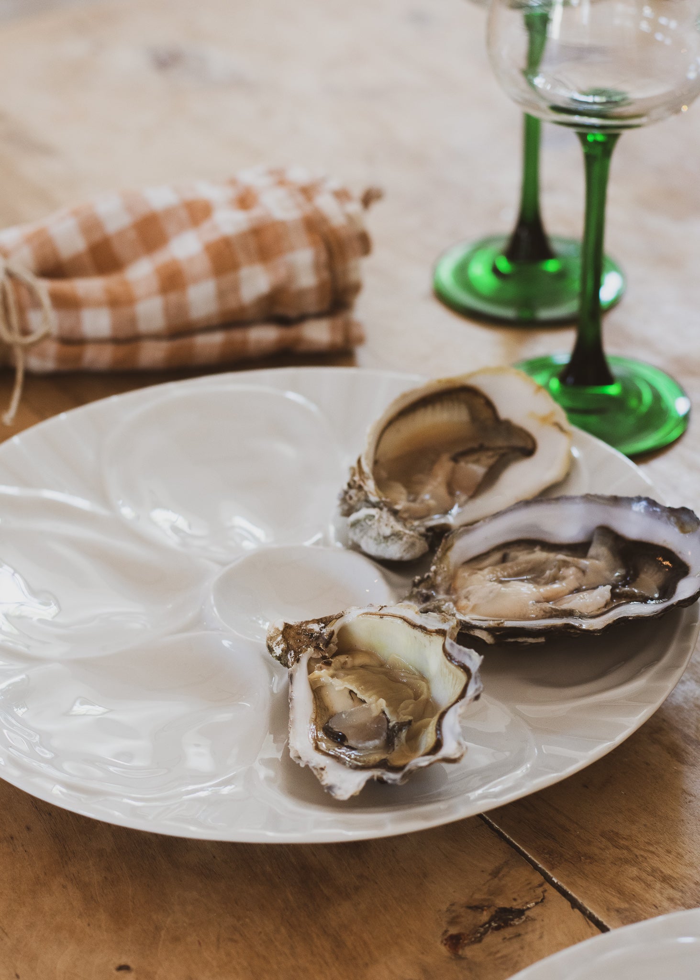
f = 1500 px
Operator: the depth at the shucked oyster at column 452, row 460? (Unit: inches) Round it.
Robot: about 19 inches
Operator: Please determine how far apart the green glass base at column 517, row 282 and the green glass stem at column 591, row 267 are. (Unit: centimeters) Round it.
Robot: about 11 centimeters
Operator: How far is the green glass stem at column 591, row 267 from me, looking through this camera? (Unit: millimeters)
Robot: about 514 millimeters
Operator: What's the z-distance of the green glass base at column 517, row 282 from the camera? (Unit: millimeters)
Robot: about 618 millimeters
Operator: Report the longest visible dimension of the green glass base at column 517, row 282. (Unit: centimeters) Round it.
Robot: about 8 centimeters
